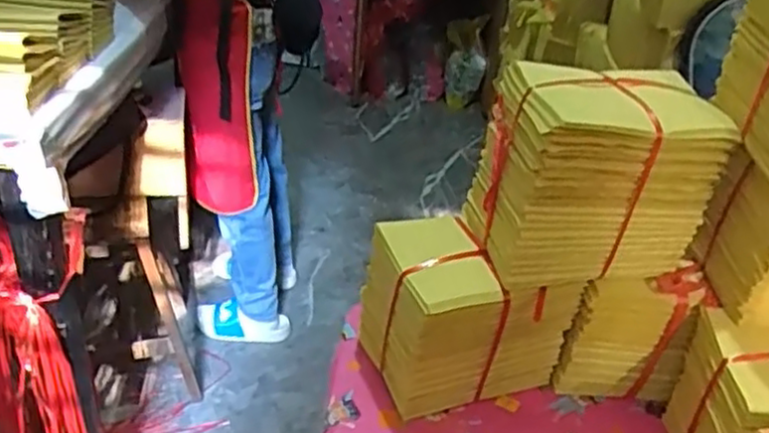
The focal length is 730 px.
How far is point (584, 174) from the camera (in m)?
0.585
